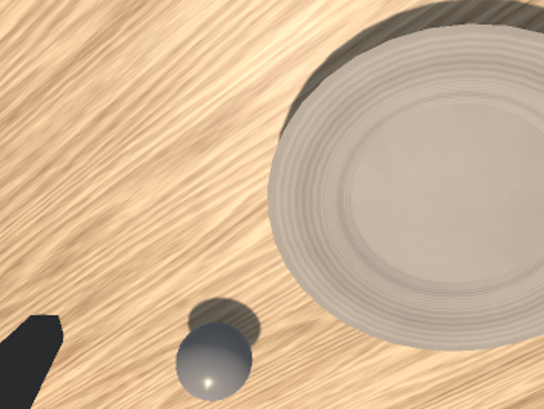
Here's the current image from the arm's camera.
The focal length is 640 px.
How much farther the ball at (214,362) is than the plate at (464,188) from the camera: 4.4 cm.
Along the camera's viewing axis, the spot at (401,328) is 33.1 cm out.
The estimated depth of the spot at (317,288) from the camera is 32.3 cm.
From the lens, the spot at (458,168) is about 28.4 cm away.
